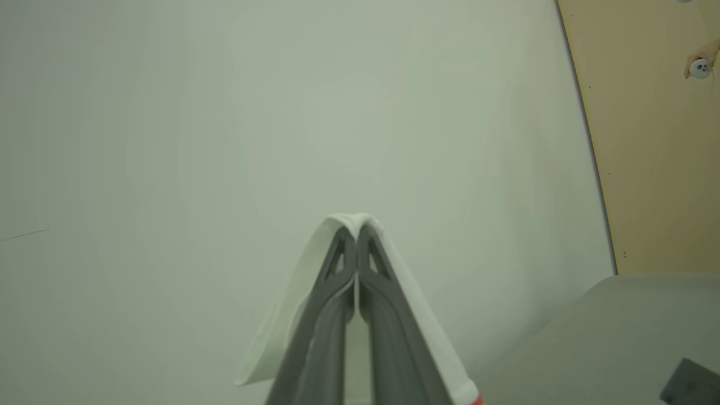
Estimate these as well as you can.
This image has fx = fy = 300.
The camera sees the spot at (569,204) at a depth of 105.7 centimetres.
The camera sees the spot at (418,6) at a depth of 87.5 centimetres.
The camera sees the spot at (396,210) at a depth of 79.7 centimetres.
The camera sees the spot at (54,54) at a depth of 52.3 centimetres.
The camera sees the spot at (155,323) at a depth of 53.7 centimetres.
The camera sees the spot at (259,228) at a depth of 64.7 centimetres.
